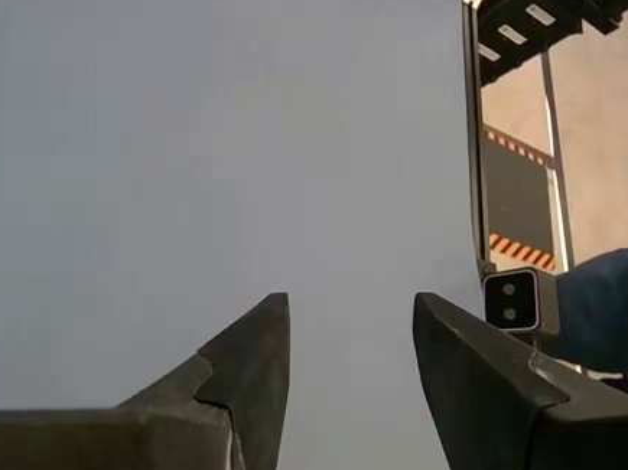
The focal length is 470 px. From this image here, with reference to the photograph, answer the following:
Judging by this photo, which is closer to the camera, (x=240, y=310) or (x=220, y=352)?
(x=220, y=352)

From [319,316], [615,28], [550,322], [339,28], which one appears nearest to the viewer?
[319,316]

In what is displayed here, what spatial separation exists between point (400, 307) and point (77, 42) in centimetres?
25.7

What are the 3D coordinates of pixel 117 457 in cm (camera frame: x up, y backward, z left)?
(-1.7, -3.6, 1.5)

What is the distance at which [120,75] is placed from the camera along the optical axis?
260mm

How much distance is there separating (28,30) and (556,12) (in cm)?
60.4

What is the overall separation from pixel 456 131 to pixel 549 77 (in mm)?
2274

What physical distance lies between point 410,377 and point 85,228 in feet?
0.73

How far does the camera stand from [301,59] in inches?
13.15

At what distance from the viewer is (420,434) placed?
0.31 metres

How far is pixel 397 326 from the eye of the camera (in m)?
0.32

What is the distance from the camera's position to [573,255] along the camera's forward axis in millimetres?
2015

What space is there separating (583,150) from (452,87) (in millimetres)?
2246

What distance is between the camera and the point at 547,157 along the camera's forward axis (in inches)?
82.58

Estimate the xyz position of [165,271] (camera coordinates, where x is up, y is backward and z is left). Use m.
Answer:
(-0.020, -0.248, 0.079)

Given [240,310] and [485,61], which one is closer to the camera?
[240,310]

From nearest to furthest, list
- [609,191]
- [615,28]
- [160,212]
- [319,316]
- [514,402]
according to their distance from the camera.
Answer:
[514,402] → [160,212] → [319,316] → [615,28] → [609,191]

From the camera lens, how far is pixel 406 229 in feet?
1.15

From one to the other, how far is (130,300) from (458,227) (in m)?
0.26

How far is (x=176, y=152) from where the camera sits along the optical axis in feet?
0.88

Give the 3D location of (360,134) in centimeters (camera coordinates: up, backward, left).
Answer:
(7.4, -34.7, -3.4)

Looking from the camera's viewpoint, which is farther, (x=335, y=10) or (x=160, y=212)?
(x=335, y=10)

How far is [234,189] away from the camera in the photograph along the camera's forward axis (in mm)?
281
